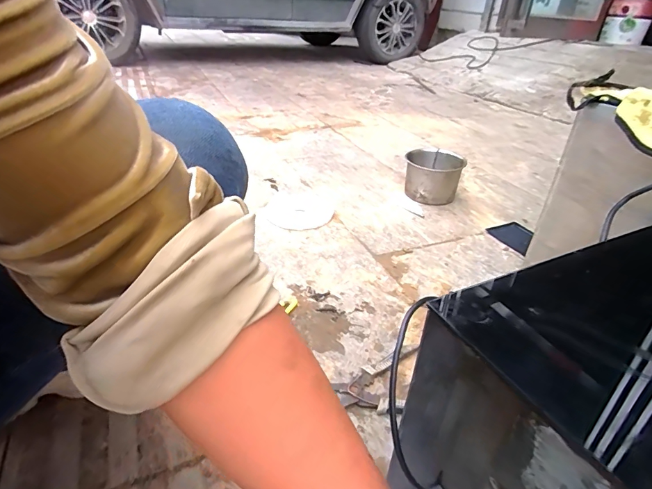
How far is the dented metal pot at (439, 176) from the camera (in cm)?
110.9
